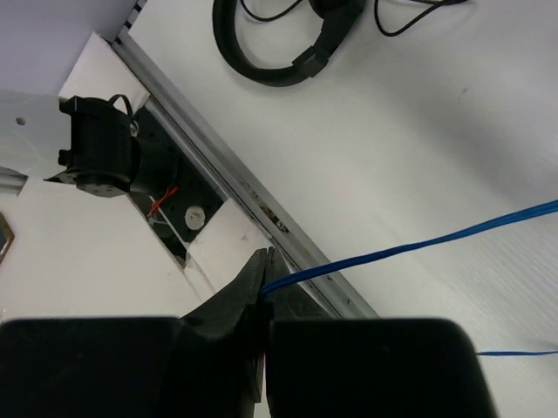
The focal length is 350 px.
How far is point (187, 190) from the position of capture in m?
0.42

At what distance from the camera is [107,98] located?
506mm

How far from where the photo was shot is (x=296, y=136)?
0.36m

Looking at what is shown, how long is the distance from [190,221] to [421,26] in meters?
0.31

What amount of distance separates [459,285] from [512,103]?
15.1 centimetres

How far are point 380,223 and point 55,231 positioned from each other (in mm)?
519

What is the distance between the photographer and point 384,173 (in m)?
0.31

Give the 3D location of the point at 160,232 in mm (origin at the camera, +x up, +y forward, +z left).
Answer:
(-28, 448, 156)

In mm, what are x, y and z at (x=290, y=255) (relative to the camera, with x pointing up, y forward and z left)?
(-45, 355, -10)

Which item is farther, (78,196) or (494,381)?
(78,196)

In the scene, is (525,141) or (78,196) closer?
(525,141)

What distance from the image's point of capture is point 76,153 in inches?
11.84

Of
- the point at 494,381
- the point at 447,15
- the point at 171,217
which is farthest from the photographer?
the point at 171,217

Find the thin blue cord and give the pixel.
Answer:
(410, 248)

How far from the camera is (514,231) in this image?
26.3cm

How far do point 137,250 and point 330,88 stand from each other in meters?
0.32

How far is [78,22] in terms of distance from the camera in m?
0.52

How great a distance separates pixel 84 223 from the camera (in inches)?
20.56
